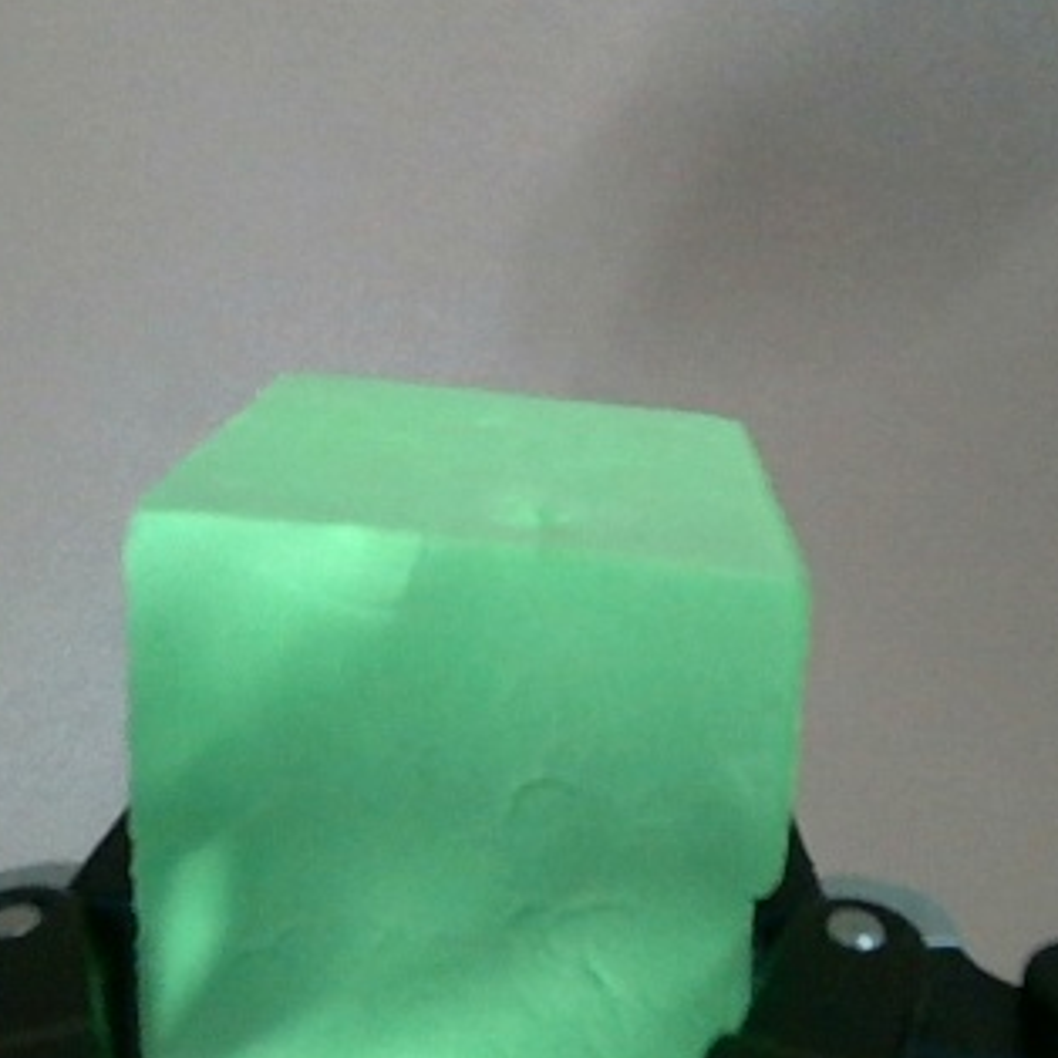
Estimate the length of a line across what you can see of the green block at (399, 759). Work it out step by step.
Actual span ≈ 5.9 cm
Edge pixels: (133, 759), (793, 759)
Span in pixels = 793 - 133 = 660 px
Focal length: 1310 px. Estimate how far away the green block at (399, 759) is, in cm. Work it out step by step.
Depth = focal length * actual span / span in pixels = 1310 * 5.9 / 660 = 11.7 cm
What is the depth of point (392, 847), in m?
0.12
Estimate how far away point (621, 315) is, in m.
0.30
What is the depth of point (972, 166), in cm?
28.7
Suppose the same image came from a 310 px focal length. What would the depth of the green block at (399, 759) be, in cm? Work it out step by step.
Depth = focal length * actual span / span in pixels = 310 * 5.9 / 660 = 2.8 cm
